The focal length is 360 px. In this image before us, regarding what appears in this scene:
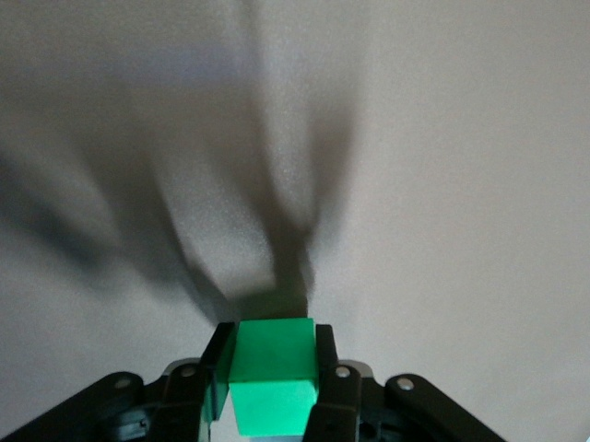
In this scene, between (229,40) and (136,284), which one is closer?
(229,40)

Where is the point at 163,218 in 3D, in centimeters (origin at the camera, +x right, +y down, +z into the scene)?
(-5.0, -0.2, 13.2)

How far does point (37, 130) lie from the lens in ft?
0.350

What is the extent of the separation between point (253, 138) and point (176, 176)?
3.0 cm

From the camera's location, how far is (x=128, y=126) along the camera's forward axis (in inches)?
4.39

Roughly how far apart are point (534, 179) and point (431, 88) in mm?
69

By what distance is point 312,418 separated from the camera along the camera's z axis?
0.292 ft

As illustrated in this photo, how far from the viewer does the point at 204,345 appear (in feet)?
0.570

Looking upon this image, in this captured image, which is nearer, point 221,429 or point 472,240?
point 472,240

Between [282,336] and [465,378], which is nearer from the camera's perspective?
[282,336]

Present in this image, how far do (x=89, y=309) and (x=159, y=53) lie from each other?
0.353 ft

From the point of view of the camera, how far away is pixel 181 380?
114mm

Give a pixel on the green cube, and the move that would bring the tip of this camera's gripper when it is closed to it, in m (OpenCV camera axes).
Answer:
(272, 373), offset (0.001, -0.009, -0.037)

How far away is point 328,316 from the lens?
17.8 centimetres

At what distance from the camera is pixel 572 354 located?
0.248 m

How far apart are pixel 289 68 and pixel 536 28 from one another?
0.274 feet

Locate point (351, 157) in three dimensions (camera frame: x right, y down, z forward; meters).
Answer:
(0.020, -0.025, 0.133)

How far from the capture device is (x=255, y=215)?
0.138 metres
